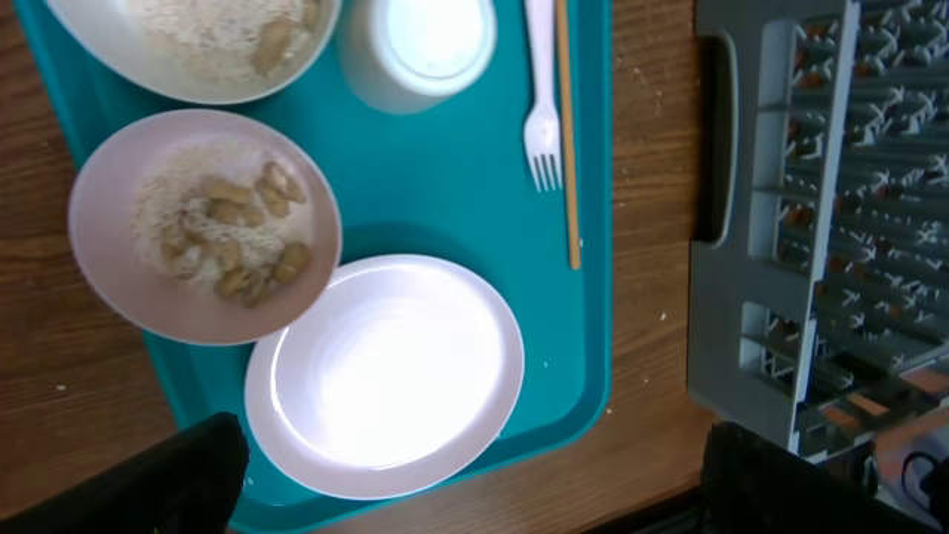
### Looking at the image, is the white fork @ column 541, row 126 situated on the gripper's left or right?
Right

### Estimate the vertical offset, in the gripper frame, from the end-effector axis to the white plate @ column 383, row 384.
6.0 inches down

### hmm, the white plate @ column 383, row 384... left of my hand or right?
Left

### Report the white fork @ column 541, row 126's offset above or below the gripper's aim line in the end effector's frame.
0.7 inches up

